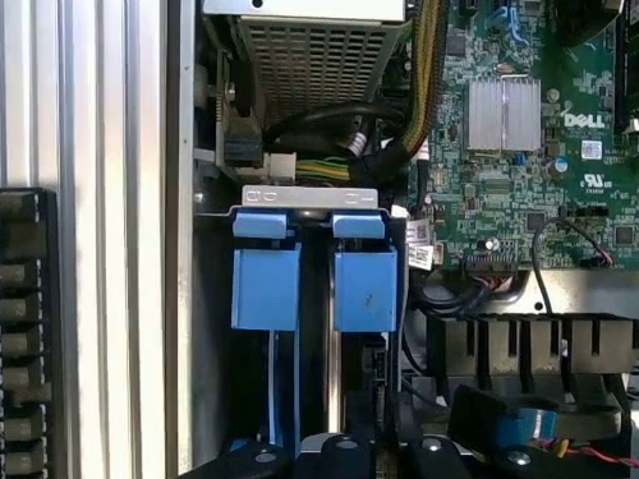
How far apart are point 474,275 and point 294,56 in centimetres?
17.8

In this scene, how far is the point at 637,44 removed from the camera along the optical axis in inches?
11.55

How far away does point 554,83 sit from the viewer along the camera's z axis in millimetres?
309

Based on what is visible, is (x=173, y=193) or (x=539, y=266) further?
(x=539, y=266)

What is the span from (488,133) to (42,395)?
306 millimetres

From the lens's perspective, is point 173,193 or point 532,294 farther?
point 532,294

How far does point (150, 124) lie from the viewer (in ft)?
1.069

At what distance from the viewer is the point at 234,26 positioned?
0.167 m

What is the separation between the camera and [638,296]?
321mm

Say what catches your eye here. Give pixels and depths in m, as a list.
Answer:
- blue-railed disk [270,289]: 0.166 m

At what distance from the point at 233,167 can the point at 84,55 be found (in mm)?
198

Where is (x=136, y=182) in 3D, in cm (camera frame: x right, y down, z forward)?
(-11.6, -3.7, 32.5)

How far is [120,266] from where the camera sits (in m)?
0.324

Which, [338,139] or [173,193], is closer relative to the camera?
[173,193]

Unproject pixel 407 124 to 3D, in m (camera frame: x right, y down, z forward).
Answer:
(0.041, -0.054, 0.234)

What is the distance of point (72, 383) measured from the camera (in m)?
0.322

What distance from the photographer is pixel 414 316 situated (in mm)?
308

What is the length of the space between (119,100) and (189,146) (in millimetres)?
203
